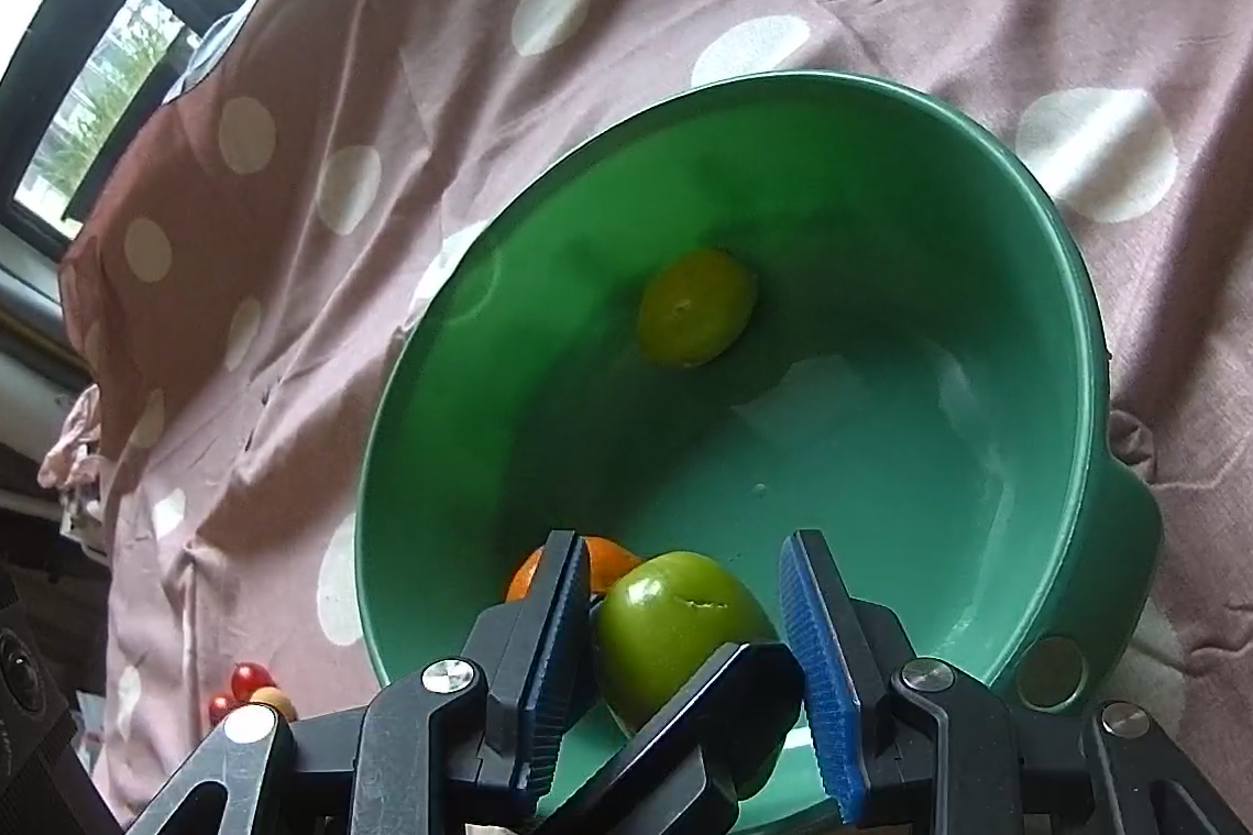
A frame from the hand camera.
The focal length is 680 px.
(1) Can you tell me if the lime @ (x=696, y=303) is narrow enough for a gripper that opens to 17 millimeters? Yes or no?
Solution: No.
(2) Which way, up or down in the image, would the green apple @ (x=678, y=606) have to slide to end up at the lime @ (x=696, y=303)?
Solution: Up.
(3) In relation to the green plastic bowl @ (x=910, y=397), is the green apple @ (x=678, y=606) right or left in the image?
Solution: Left.
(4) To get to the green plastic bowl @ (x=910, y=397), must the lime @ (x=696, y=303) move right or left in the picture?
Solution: Right.
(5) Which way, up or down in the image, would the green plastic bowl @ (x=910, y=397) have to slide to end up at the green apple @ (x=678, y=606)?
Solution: Down.
